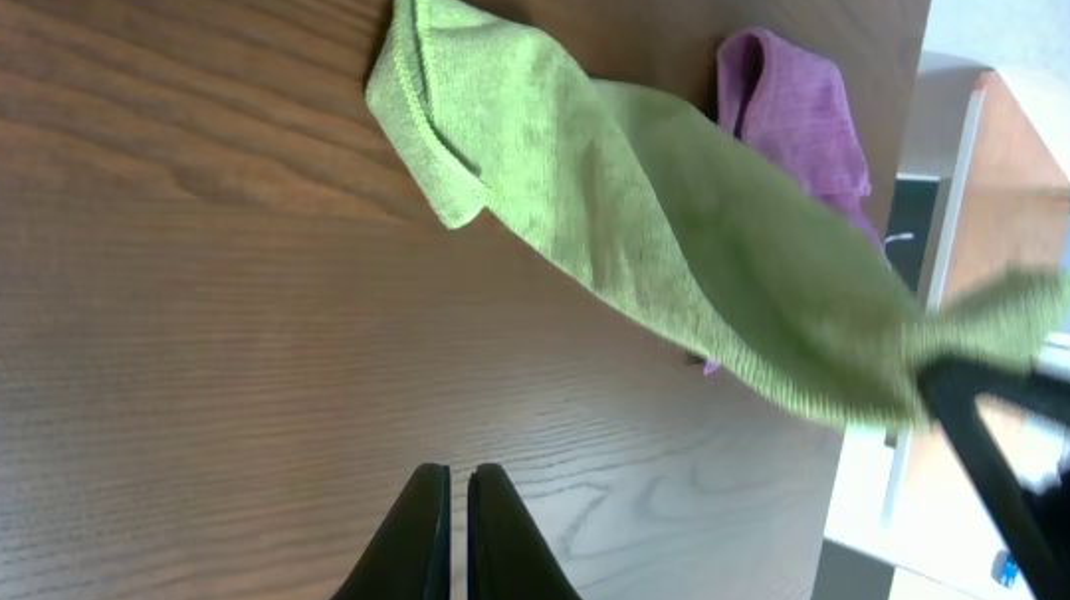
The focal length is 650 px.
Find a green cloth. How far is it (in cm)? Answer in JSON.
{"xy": [478, 121], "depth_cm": 30.8}
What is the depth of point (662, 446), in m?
0.512
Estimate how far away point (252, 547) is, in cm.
28.3
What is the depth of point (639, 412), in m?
0.480
